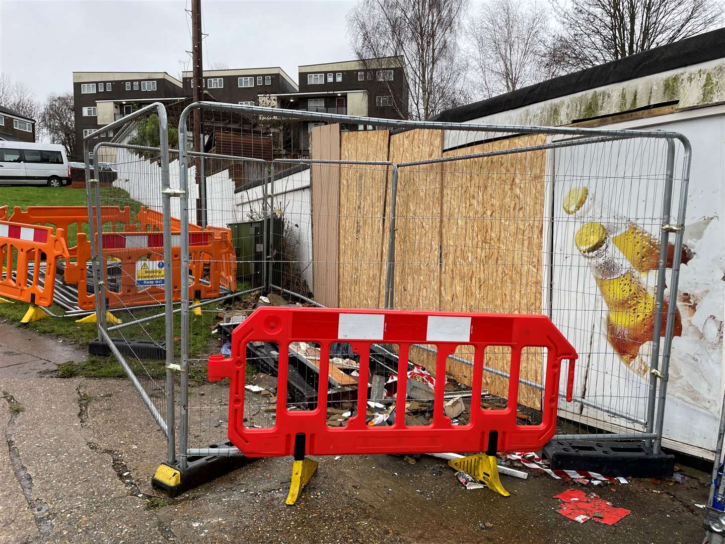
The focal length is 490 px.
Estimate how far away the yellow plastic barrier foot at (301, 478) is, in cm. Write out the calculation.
Opposite edges: (302, 459), (293, 505)
Actual size ≈ 30.0 cm
Size in the image = sqrt((302 - 293)^2 + (505 - 459)^2) = 47 px
Distance from the camera = focal length * actual size / size in the image = 490 * 30.0 / 47 = 312.8 cm
